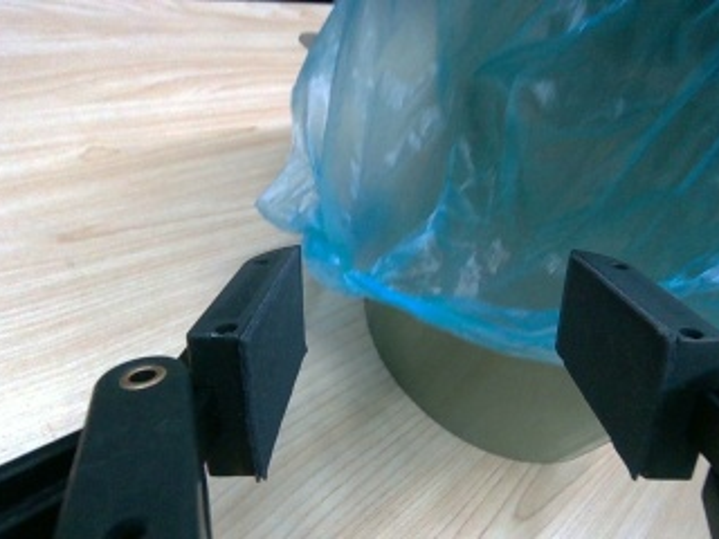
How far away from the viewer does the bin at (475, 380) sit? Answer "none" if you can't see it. 201 millimetres
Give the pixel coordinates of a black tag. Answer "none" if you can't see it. none
